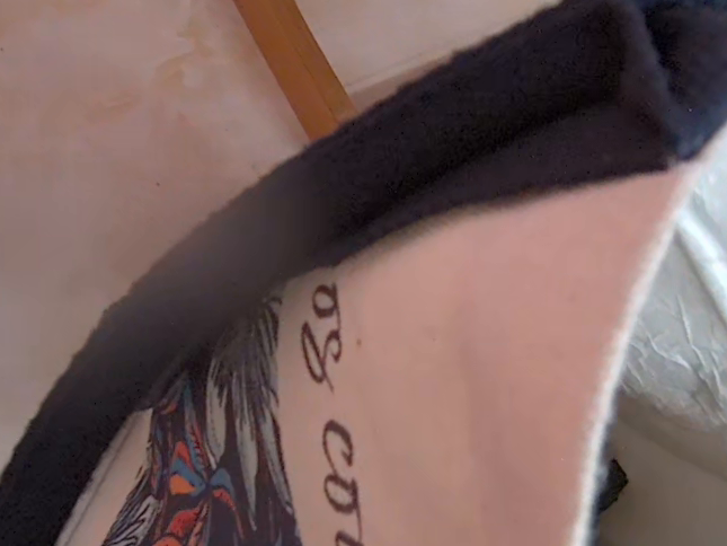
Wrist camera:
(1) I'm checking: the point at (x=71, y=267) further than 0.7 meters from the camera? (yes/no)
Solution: no
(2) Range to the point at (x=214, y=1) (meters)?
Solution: 0.390 meters
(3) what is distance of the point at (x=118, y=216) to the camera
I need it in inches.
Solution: 13.8 inches
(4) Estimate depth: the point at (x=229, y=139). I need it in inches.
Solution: 14.6 inches
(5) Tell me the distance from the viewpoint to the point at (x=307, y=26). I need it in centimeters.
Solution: 35.3 centimeters
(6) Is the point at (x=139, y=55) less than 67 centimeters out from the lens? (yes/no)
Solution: yes
